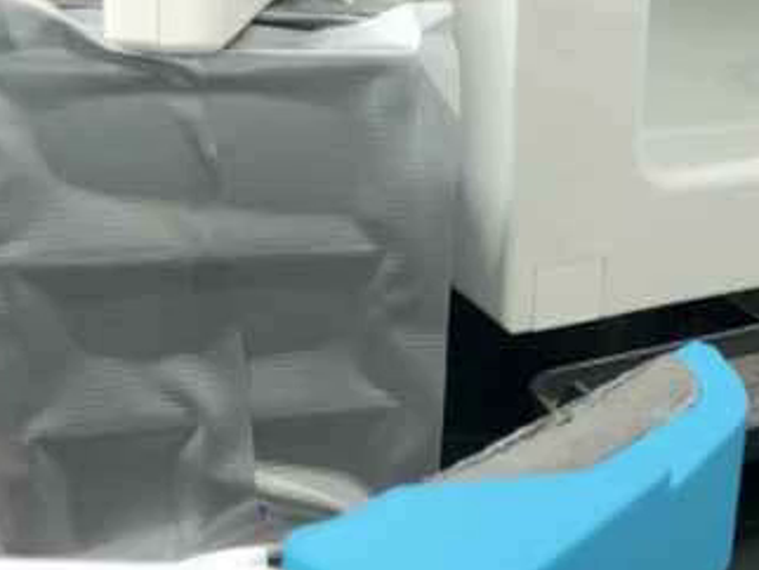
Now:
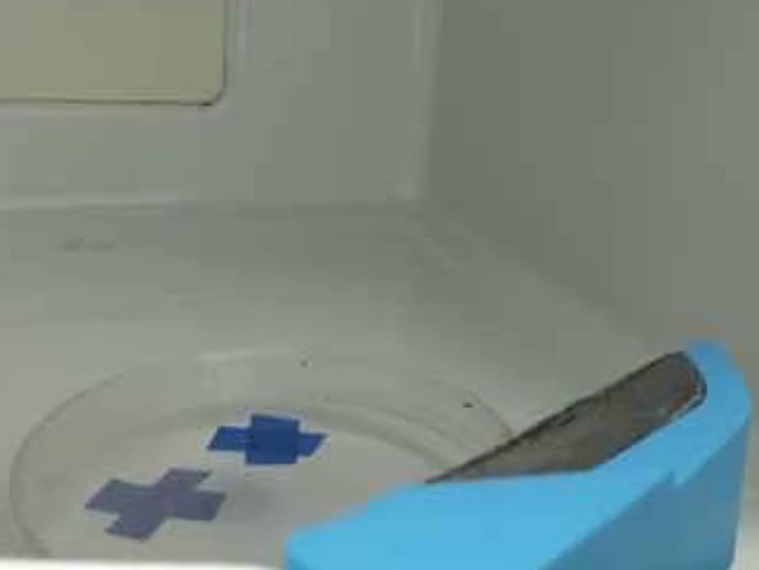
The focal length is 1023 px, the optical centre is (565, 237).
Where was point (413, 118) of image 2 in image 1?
out of view
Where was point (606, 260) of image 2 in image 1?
out of view
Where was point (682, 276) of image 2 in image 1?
out of view
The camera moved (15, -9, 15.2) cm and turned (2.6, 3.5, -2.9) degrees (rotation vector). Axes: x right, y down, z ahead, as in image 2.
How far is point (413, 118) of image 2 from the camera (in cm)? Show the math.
Same point in image 1: out of view, so can't triangulate
Estimated depth ≈ 42.7 cm
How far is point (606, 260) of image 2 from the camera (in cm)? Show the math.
Same point in image 1: out of view, so can't triangulate
Estimated depth ≈ 32.5 cm
